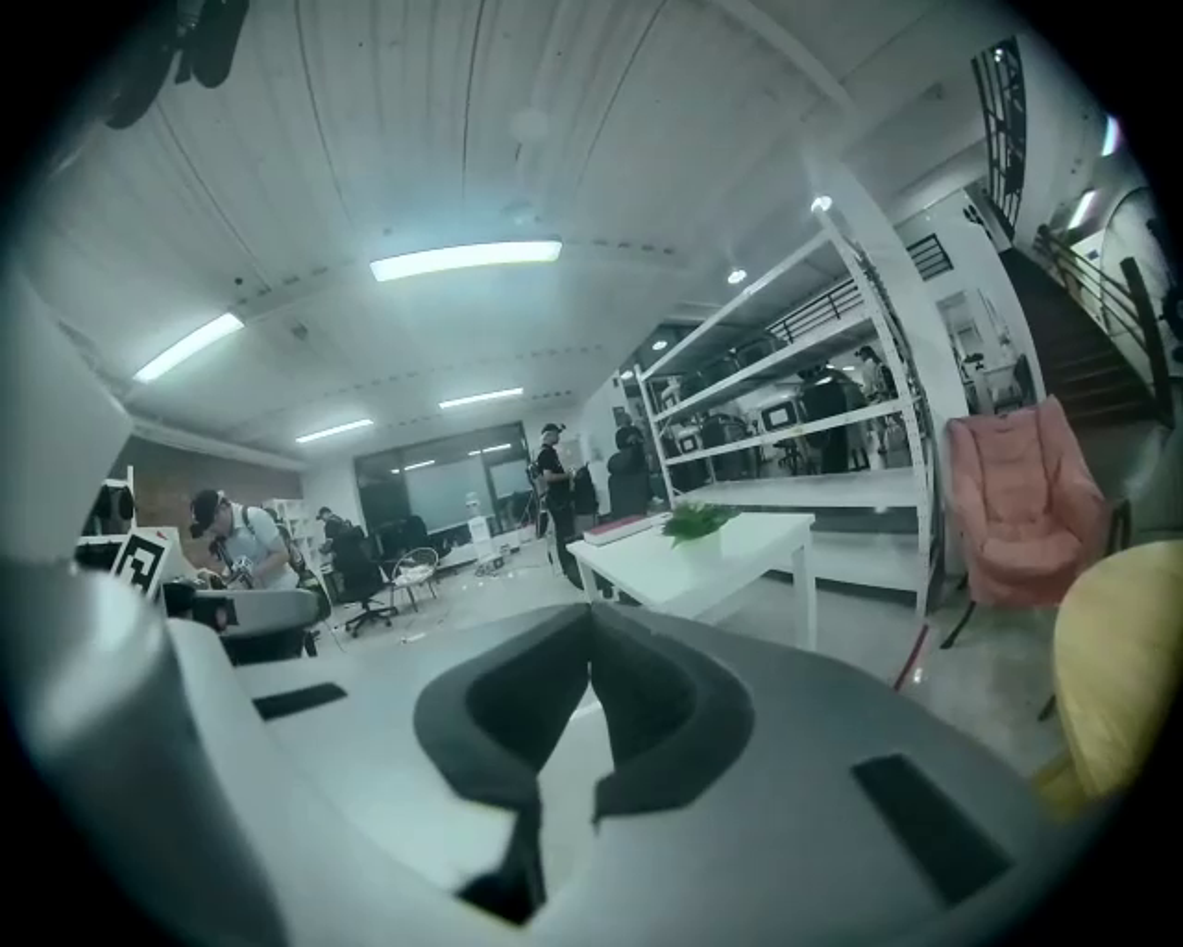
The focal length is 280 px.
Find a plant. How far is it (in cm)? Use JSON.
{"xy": [697, 524], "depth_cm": 56.3}
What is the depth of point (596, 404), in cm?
562.4
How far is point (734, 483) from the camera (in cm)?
236.6
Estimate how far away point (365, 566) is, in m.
2.581
